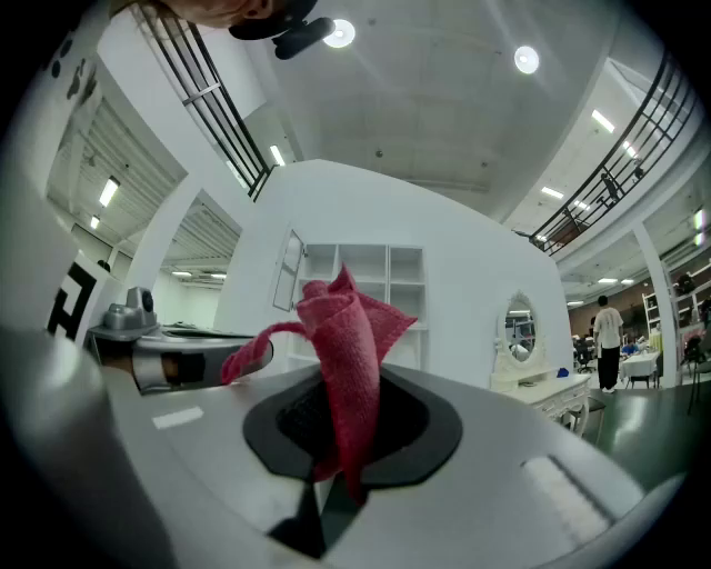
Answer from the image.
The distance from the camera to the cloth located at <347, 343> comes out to 77 millimetres.
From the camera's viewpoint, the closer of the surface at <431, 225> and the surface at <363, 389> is the surface at <363, 389>.
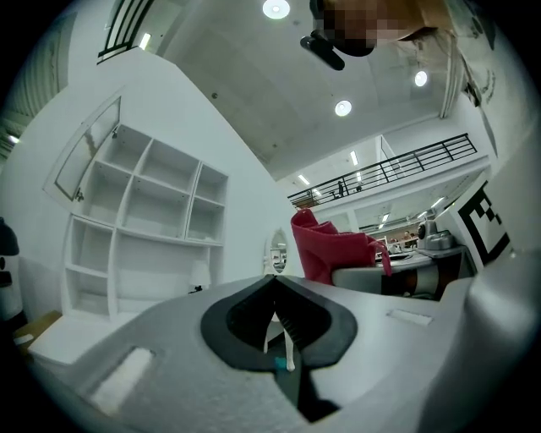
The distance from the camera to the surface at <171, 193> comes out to 713 millimetres.
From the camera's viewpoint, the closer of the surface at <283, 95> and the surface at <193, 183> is the surface at <193, 183>.
